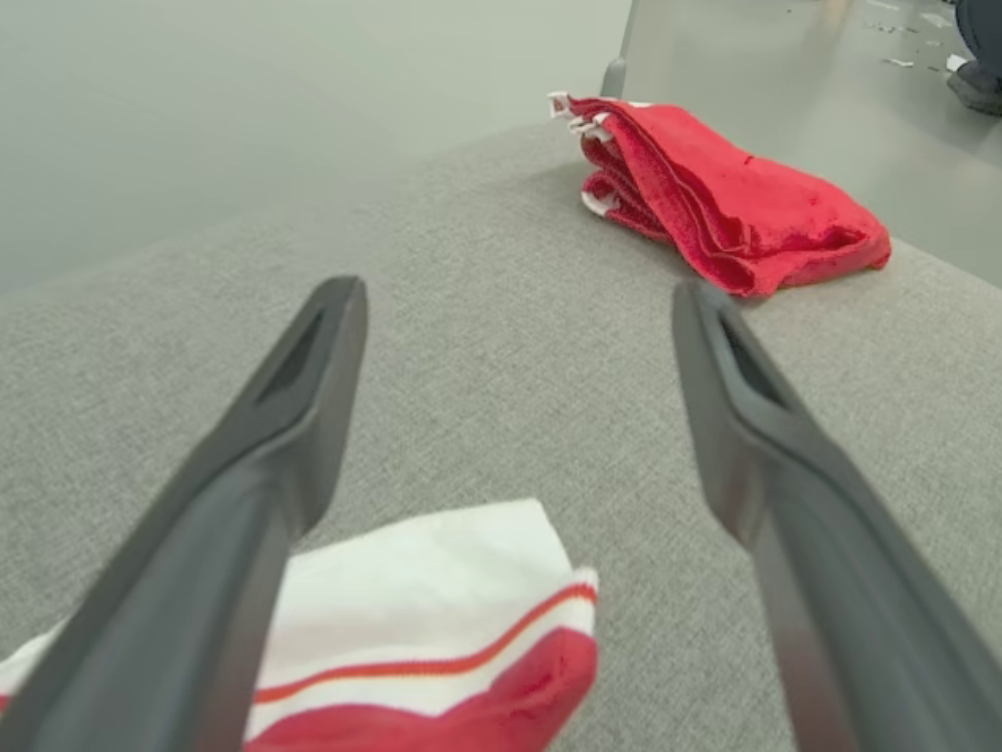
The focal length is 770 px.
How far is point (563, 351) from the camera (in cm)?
33.5
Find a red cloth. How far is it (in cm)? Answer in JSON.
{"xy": [765, 226], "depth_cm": 40.6}
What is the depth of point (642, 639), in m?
0.229
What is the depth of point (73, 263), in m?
0.635
